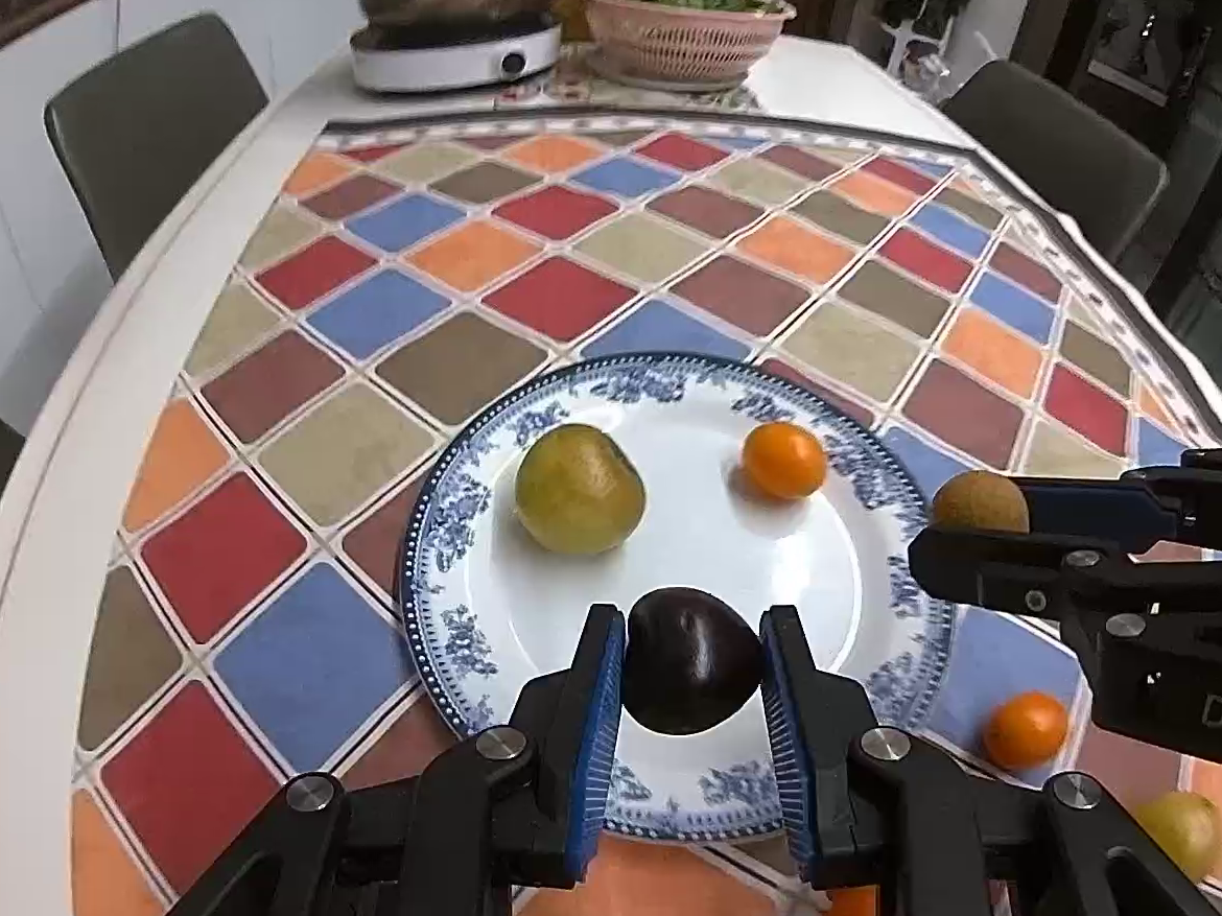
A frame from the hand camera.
To approach the dark purple plum from the side away from the yellow fruit at pixel (1181,832), do I come in from the right or left, in the camera view?
=> left
If an ultrasonic sensor beside the lens pinged both, which echo would return first: the dark purple plum or the green pear?
=> the dark purple plum
A tight bounding box around the green pear must grow to also include the yellow fruit at pixel (1181,832). Which side edge has to be pushed outward, the left or right one?
=> right
